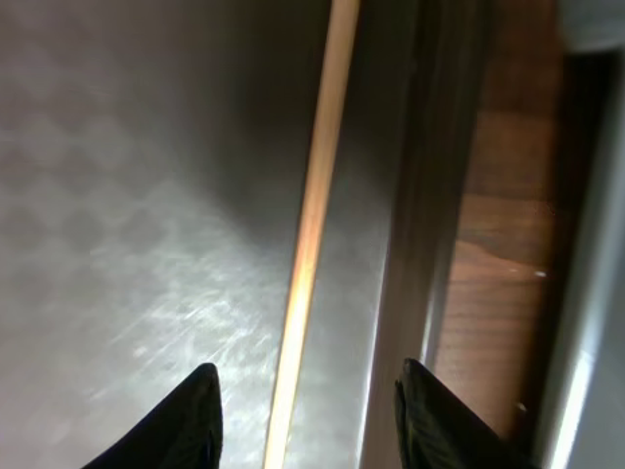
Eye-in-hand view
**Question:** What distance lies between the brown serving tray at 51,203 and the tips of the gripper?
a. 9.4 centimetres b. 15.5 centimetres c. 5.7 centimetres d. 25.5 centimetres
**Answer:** a

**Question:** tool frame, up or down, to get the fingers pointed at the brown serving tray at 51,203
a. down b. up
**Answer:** b

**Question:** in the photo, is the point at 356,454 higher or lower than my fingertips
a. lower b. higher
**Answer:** a

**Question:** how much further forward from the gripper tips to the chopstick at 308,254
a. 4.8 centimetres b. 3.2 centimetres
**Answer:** a

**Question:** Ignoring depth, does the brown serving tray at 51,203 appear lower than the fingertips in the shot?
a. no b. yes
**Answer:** a

